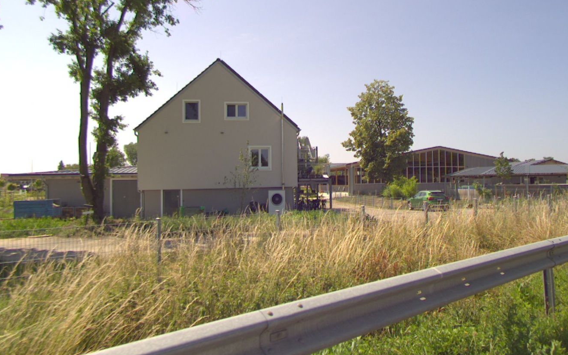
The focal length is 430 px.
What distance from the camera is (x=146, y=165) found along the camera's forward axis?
93.7ft

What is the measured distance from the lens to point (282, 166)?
2959 centimetres

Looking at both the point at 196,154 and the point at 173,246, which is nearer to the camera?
the point at 173,246

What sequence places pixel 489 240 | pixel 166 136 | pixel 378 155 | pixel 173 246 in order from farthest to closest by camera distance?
pixel 378 155, pixel 166 136, pixel 173 246, pixel 489 240

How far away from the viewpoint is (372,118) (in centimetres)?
5396

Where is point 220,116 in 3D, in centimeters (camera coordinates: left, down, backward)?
(432, -400, -2916)

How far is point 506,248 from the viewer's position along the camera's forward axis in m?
9.75

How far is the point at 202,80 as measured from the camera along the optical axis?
95.3ft

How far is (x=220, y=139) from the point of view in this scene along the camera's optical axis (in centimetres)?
2914

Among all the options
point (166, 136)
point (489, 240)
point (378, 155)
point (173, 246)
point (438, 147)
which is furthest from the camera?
point (438, 147)

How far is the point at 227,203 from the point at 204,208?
1.97 metres

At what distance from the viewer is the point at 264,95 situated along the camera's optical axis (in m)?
29.8

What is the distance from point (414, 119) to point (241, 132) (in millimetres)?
31452

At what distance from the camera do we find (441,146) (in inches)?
2759

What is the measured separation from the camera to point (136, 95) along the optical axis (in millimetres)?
23971

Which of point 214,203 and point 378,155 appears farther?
point 378,155

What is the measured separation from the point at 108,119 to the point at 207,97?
8558mm

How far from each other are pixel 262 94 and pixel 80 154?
1285 centimetres

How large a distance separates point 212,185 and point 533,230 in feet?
72.0

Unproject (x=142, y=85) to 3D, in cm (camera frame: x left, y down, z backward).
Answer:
(768, -482, -2316)

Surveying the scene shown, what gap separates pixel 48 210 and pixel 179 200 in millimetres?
7858

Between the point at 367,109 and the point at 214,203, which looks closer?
the point at 214,203

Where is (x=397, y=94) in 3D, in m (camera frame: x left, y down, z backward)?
(-14.51, -10.17, -54.50)
